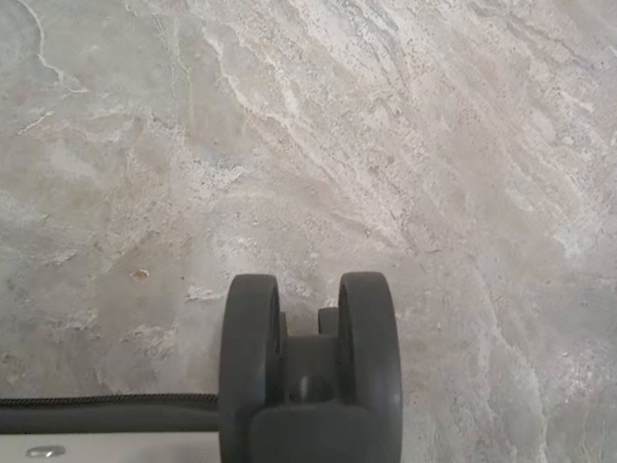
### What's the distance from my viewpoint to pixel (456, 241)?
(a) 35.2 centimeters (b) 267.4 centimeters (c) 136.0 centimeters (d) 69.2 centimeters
(a) 35.2 centimeters

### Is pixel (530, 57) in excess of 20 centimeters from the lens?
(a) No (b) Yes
(b) Yes

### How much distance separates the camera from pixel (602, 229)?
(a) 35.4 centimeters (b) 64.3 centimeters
(a) 35.4 centimeters

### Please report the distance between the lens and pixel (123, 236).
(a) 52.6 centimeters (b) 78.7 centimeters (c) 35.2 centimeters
(c) 35.2 centimeters

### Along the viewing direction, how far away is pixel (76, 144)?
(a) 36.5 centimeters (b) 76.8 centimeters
(a) 36.5 centimeters

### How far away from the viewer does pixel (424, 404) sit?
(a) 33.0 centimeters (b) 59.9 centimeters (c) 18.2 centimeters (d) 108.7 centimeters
(a) 33.0 centimeters

